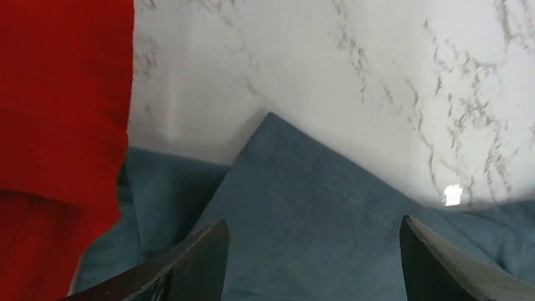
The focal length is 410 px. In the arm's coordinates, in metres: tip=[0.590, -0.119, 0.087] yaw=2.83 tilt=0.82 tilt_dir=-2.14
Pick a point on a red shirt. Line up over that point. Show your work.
Red shirt: pixel (41, 114)
Where the gripper would land: (288, 208)
Error right in the picture: about -0.079 m
Error up in the picture: about 0.040 m
Picture right, in the arm's axes = (cos(yaw), sin(yaw)) = (cos(2.83), sin(2.83)) = (-0.952, 0.307)
Picture up, in the arm's axes = (-sin(yaw), cos(yaw)) = (-0.307, -0.952)
Move = error right * picture right + error up * picture up = -0.079 * (-0.952, 0.307) + 0.040 * (-0.307, -0.952) = (0.063, -0.062) m
Target = tip + move = (0.590, -0.119) + (0.063, -0.062) = (0.653, -0.181) m
Distance to move = sqrt(0.063^2 + (-0.062)^2) = 0.088 m
Lined up before the move (within 0.02 m)? 0.088 >= 0.02, so no
